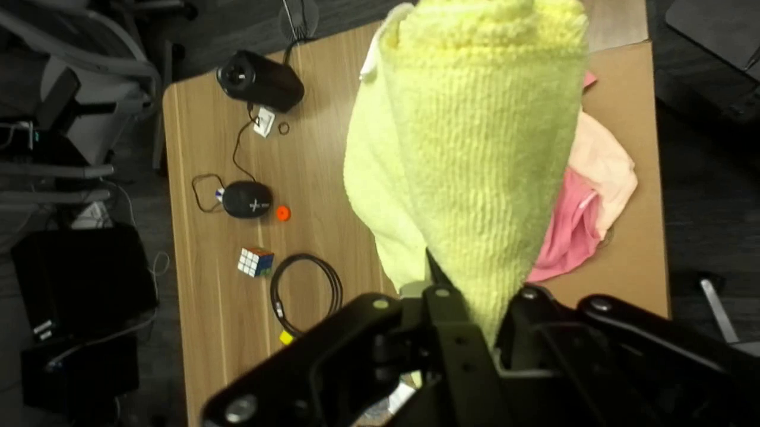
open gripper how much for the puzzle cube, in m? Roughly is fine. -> 0.08 m
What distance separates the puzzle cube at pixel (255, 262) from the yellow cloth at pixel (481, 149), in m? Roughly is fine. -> 1.03 m
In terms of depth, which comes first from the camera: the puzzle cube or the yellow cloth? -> the yellow cloth
